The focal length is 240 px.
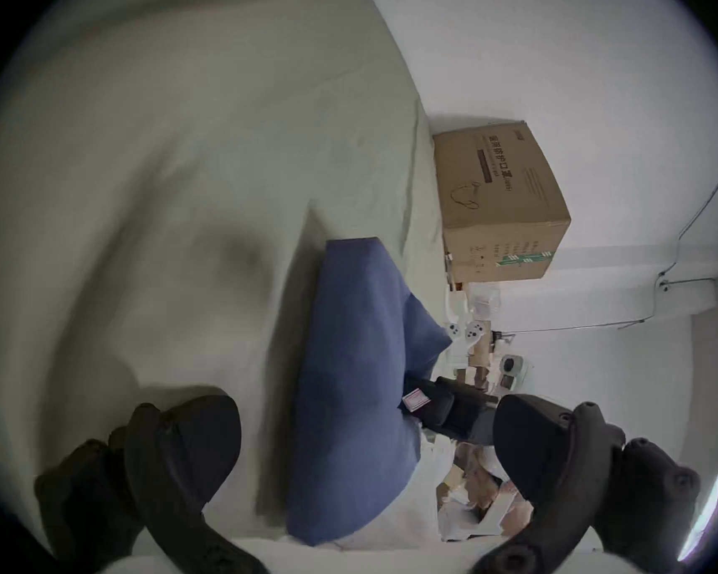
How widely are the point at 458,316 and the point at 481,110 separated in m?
0.96

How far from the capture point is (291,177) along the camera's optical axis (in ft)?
0.42

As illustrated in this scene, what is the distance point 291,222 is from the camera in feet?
0.42

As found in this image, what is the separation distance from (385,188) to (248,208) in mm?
205

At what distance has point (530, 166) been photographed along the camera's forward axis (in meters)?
0.72

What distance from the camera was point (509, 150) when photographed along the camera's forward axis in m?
0.78

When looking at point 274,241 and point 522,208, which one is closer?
point 274,241

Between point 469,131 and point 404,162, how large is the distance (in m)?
0.89

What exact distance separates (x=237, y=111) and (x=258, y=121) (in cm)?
1.5

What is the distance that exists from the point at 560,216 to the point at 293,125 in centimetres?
89.3

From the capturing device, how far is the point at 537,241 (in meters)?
0.74

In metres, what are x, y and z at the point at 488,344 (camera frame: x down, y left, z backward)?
(0.438, -0.984, -1.607)

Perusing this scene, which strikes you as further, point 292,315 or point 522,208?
point 522,208

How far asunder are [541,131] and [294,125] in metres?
1.33

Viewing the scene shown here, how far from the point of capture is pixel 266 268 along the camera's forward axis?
0.371ft

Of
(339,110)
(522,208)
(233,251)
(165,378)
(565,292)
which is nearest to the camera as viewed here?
(165,378)

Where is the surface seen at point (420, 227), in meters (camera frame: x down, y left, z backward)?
(-0.112, -0.115, -0.429)

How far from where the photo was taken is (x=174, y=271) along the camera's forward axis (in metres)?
0.07

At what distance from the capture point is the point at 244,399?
3.70 inches

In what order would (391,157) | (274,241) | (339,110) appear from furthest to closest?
1. (391,157)
2. (339,110)
3. (274,241)

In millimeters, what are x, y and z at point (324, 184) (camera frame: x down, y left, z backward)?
(-73, 25, -159)

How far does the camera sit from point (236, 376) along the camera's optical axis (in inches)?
3.63

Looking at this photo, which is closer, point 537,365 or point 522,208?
point 522,208
